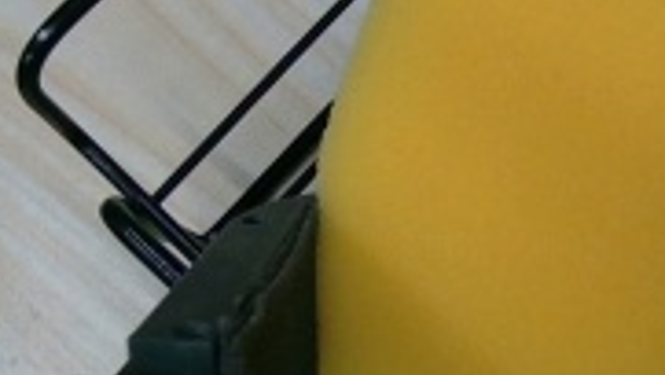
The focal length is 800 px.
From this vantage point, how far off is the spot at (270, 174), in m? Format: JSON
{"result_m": 0.176}
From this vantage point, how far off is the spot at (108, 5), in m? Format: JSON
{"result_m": 0.195}
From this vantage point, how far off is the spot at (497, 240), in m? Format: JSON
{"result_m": 0.093}
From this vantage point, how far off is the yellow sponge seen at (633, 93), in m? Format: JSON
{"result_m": 0.091}
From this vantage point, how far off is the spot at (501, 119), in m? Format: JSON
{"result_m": 0.094}
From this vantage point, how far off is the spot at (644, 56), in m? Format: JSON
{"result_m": 0.091}
